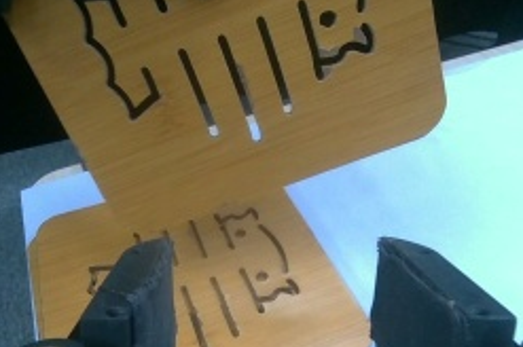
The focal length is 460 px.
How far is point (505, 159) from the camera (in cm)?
28.5
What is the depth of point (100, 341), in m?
0.072
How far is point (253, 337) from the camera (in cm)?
20.2
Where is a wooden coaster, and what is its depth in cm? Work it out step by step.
Position in the image: (225, 89)
Opposite edges: (53, 107), (443, 107)
Size in the image = 443 − 53 = 390 px
Actual size ≈ 14.8 cm
Depth = focal length × actual size ÷ size in the image = 460 × 14.8 ÷ 390 = 17.5 cm
